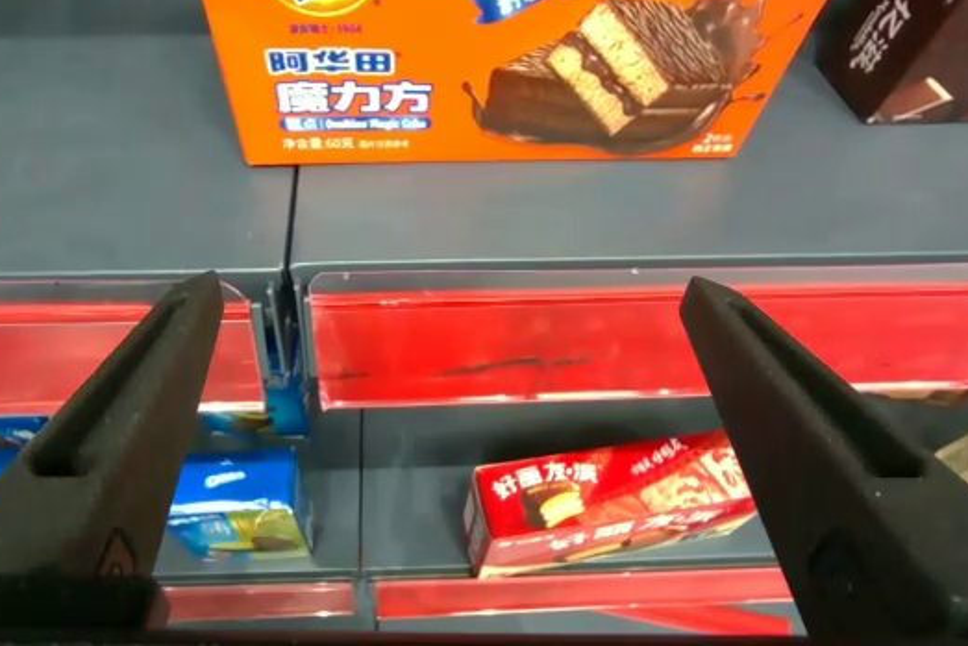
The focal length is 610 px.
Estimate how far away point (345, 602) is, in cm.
52.1
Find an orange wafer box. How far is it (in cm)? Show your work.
Position in the image: (509, 63)
Opposite edges: (223, 73), (783, 73)
Size in the image = 783 − 223 = 560 px
Actual size ≈ 17.6 cm
Distance = focal length × actual size / size in the image = 610 × 17.6 / 560 = 19.2 cm
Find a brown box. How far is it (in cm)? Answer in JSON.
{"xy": [926, 47], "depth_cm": 20.7}
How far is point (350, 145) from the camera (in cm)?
20.8
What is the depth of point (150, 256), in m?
0.19
